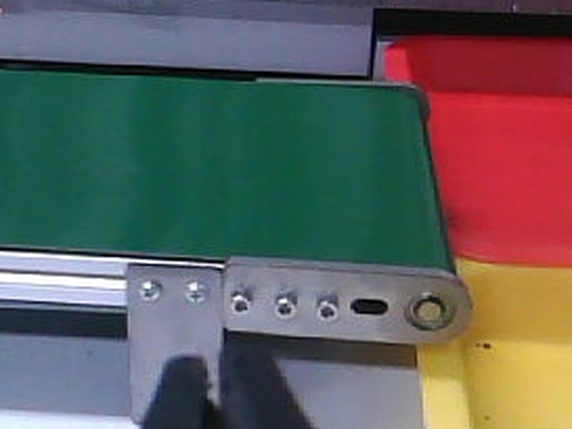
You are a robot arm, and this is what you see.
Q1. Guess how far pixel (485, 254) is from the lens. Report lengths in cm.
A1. 42.4

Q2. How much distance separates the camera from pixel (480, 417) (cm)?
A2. 38.4

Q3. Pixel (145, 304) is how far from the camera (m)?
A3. 0.350

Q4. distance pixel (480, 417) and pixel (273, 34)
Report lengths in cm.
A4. 31.9

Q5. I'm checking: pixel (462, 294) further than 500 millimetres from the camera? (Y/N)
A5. N

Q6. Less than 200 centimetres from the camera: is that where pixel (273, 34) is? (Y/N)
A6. Y

